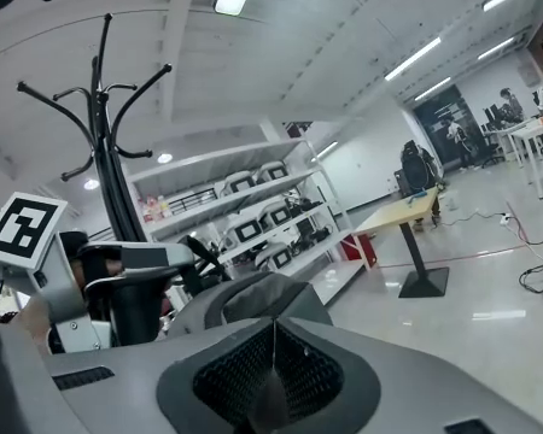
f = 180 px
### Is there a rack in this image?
yep

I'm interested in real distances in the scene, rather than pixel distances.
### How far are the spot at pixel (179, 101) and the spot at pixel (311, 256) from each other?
2.36 m

